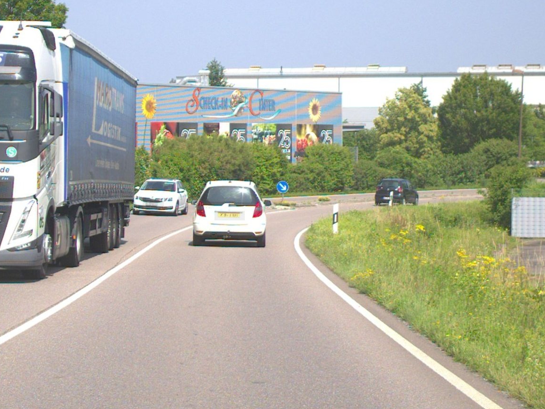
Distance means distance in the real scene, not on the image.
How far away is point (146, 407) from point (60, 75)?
14.2 m

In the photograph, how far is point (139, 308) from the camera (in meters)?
19.2

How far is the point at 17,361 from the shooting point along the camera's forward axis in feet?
44.3

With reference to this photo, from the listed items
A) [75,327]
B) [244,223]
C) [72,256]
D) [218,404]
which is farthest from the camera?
[244,223]

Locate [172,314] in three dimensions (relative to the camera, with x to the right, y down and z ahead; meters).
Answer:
(-1.15, 1.25, 18.58)

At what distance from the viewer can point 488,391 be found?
11953mm

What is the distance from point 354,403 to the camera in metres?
11.2

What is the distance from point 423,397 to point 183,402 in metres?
1.72

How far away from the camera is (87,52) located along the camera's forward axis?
88.2ft

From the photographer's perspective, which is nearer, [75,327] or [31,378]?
[31,378]

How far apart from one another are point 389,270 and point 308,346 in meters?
10.1

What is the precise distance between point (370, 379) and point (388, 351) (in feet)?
6.96

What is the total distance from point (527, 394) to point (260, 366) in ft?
9.25

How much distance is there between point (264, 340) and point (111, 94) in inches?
624

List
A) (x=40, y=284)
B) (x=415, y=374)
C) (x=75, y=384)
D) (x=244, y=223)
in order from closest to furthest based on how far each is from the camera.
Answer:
(x=75, y=384) → (x=415, y=374) → (x=40, y=284) → (x=244, y=223)

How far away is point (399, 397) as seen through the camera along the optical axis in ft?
37.9

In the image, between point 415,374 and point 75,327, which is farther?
point 75,327

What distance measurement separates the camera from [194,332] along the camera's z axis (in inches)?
645

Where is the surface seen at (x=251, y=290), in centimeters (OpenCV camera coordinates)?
(-29, 118, 2262)

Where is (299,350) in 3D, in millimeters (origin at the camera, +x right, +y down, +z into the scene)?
(240, 1322, 14844)

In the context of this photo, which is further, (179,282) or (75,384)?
(179,282)

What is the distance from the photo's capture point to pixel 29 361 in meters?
13.6

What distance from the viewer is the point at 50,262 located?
23.9 meters
